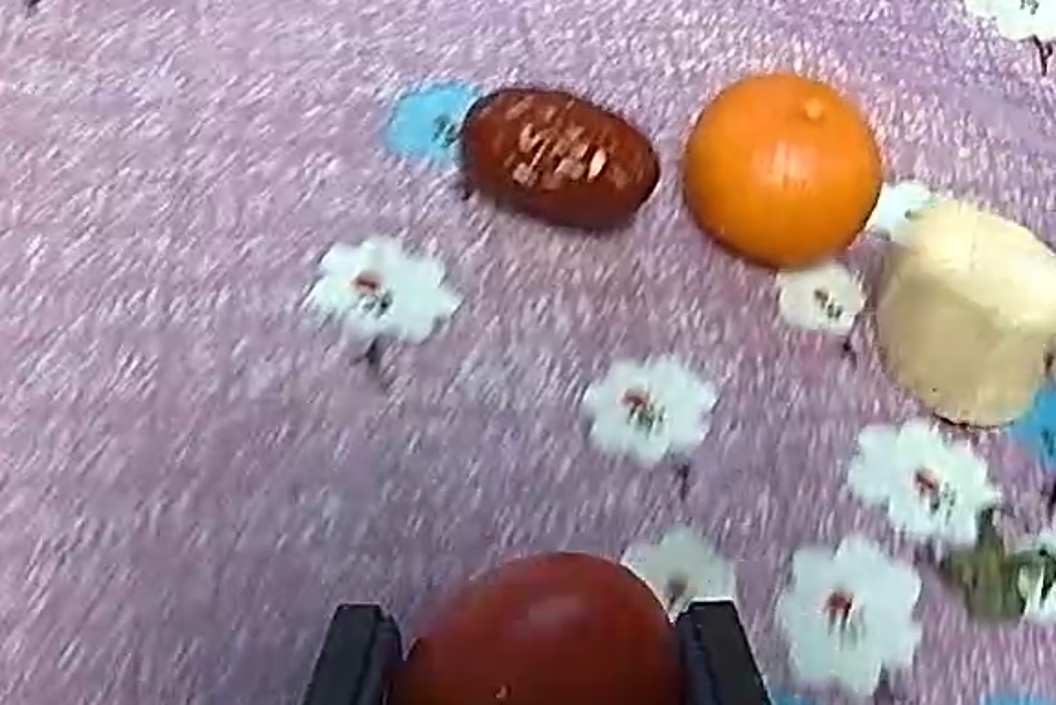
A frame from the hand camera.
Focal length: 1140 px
Query: Sliding a ruler held flat across the picture from its bottom edge upward, which of the red date or the dark red tomato at (538,704) does the ruler reach first?
Result: the dark red tomato
Query: If the orange at (782,170) were nudged away from the picture's centre line, which way would it travel, left or right?
Result: right
Query: If the red date and the orange at (782,170) were packed into a tray keeping their left-to-right order from the photo, which end would the red date go in, right or left?
Result: left
